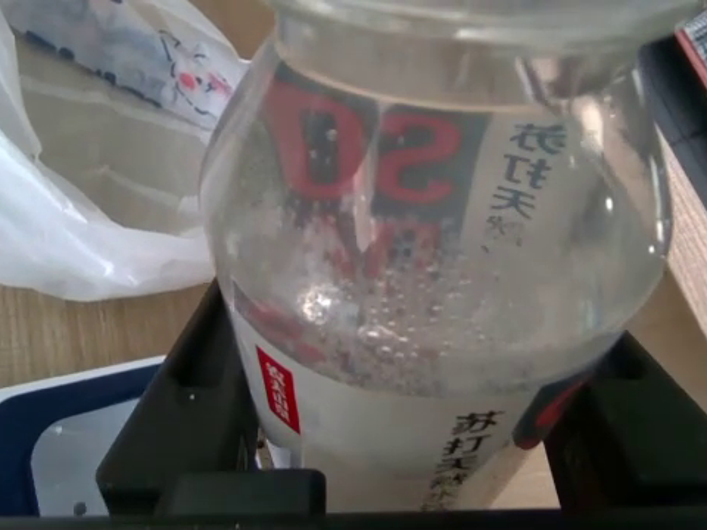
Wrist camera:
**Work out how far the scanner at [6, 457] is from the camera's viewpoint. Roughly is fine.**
0.13 m

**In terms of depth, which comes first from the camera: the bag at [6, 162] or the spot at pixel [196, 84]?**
the bag at [6, 162]

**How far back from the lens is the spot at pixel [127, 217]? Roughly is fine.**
0.26 m

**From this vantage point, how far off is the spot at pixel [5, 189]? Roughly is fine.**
0.16 m

